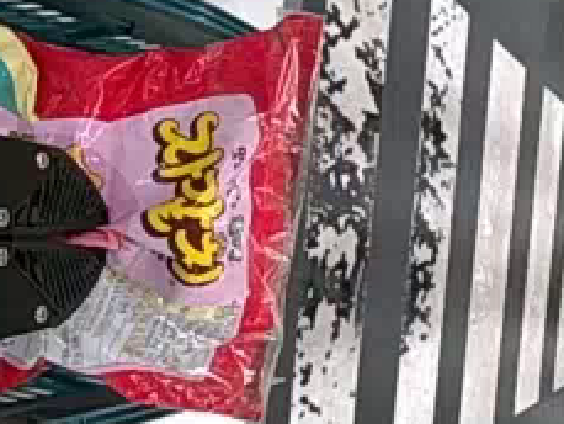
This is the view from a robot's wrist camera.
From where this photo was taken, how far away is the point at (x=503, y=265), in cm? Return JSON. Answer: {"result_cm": 321.8}
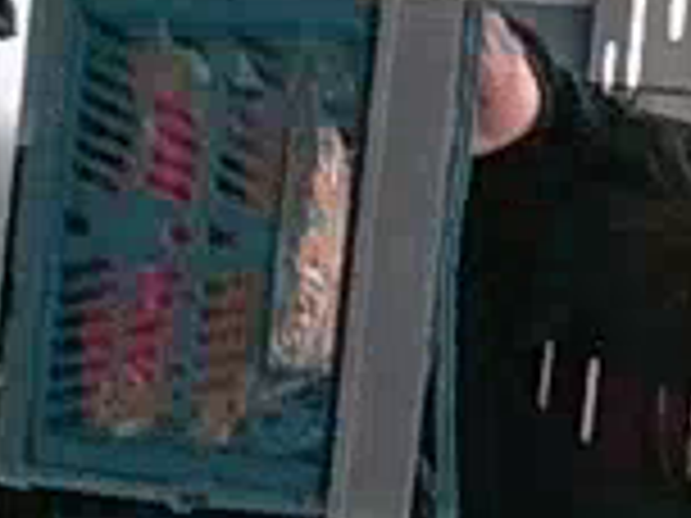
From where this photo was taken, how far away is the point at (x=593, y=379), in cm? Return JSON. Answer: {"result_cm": 69.7}
